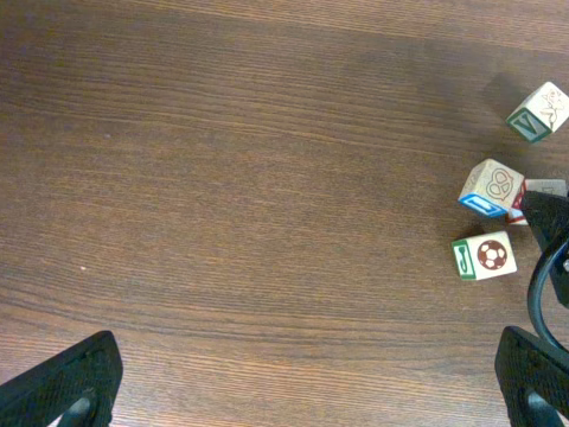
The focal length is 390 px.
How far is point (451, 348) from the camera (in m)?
0.29
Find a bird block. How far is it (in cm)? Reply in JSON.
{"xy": [545, 108], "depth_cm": 29.3}
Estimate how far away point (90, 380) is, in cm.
8.2
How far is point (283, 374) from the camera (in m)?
0.29
